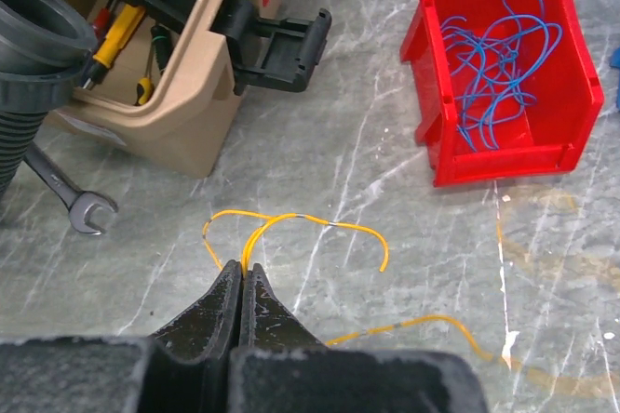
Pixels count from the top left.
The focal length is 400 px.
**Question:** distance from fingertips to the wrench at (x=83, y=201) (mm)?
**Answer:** 301 mm

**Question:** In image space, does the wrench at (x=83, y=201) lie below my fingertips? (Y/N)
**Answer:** N

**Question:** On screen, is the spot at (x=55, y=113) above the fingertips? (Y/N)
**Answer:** Y

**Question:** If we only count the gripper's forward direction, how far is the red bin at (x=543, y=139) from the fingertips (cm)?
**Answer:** 21.2 cm

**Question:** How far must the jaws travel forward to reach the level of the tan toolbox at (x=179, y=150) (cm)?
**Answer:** 15.3 cm

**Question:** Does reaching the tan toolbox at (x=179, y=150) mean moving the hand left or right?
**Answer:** Left

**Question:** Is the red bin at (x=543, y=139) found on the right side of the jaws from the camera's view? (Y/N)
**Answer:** Y

